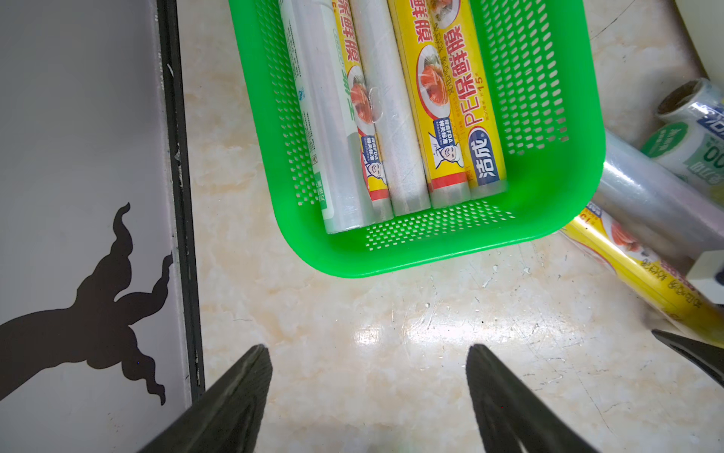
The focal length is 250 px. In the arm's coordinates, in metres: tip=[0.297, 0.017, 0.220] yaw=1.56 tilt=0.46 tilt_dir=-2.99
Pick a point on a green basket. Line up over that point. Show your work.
Green basket: at (531, 33)
Going straight down, the gripper lands at: (379, 260)
Gap right in the picture ≈ 0.137 m
Gap up in the picture ≈ 0.199 m
Picture right, in the arm's axes = (cos(yaw), sin(yaw)) = (cos(1.56), sin(1.56)) = (0.011, 1.000)
Picture up, in the arm's axes = (-sin(yaw), cos(yaw)) = (-1.000, 0.011)
Move = gap right * picture right + gap up * picture up = 0.137 * (0.011, 1.000) + 0.199 * (-1.000, 0.011) = (-0.197, 0.139) m
Target = tip + move = (0.297, 0.017) + (-0.197, 0.139) = (0.100, 0.156) m
Distance to move = sqrt((-0.197)^2 + 0.139^2) = 0.241 m
Already lined up (within 0.02 m)? 0.241 >= 0.02, so no
